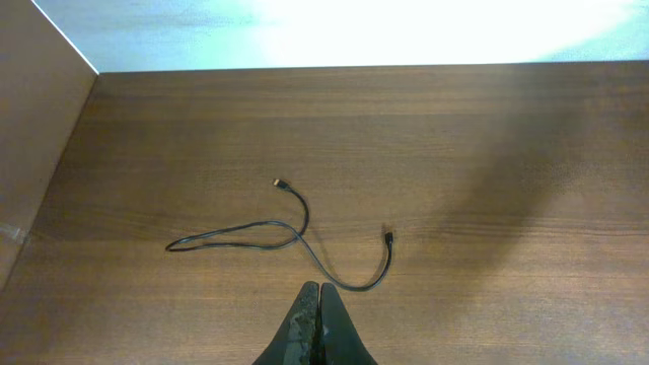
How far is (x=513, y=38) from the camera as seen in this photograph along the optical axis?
28.01 inches

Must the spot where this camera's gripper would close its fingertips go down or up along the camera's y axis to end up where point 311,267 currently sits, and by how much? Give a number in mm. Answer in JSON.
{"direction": "down", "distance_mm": 109}

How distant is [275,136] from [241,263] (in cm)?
26.8

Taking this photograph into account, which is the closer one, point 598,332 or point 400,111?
point 598,332

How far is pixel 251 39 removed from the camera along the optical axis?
71.3 cm

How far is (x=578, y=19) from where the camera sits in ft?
2.21

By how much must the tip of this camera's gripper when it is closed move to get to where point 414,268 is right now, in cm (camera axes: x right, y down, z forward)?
(15.1, 11.0, 45.9)

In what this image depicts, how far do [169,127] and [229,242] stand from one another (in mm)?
307

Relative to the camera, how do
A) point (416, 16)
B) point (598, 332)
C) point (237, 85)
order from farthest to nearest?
point (237, 85)
point (416, 16)
point (598, 332)

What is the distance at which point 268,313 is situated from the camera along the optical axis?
528 mm

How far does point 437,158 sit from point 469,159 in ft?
0.20

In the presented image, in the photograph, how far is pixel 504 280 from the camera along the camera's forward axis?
54.0 centimetres

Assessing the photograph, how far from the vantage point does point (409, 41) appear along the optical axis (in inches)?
28.31

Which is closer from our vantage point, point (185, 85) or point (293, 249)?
point (293, 249)

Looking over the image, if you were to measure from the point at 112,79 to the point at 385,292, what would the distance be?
78.4 centimetres

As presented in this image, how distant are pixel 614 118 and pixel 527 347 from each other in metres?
0.53

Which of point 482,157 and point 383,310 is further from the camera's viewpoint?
point 482,157

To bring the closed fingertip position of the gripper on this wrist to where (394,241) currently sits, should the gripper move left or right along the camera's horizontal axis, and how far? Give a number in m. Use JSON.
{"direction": "right", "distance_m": 0.123}

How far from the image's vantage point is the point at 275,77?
0.77m

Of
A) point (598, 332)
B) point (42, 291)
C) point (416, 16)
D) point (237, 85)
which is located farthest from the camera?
point (237, 85)

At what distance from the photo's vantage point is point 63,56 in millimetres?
699

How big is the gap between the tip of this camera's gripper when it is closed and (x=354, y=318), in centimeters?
46.5

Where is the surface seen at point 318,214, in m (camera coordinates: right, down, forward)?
(-0.012, 0.057, 0.605)

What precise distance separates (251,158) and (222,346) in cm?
34.1

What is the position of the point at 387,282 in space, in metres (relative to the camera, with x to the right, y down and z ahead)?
(0.103, 0.164, 0.545)

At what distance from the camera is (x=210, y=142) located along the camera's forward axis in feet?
2.25

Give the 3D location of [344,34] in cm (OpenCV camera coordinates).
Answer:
(4.0, -31.9, 70.6)
